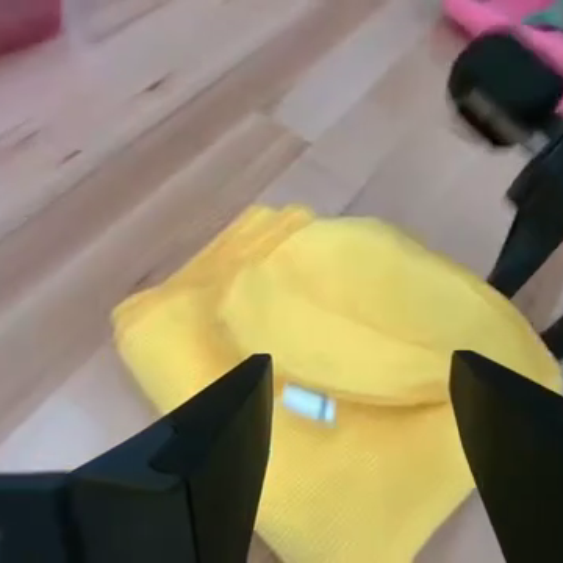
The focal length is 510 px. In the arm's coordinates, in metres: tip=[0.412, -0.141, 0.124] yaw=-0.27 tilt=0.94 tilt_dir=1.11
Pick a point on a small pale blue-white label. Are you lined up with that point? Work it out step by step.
Small pale blue-white label: at (307, 402)
Where the gripper would land if lowered vertically: (275, 475)
Error right in the image ≈ 0.011 m
Error up in the image ≈ 0.027 m
Image right, in the arm's axes = (cos(yaw), sin(yaw)) = (cos(-0.27), sin(-0.27)) = (0.964, -0.267)
Image up, in the arm's axes = (-sin(yaw), cos(yaw)) = (0.267, 0.964)
Move = error right × image right + error up × image up = 0.011 × (0.964, -0.267) + 0.027 × (0.267, 0.964) = (0.018, 0.023) m
Target = tip + move = (0.412, -0.141) + (0.018, 0.023) = (0.430, -0.118) m
Distance to move = √(0.018² + 0.023²) = 0.029 m
Lined up (within 0.02 m)? 0.029 ≥ 0.02, so no
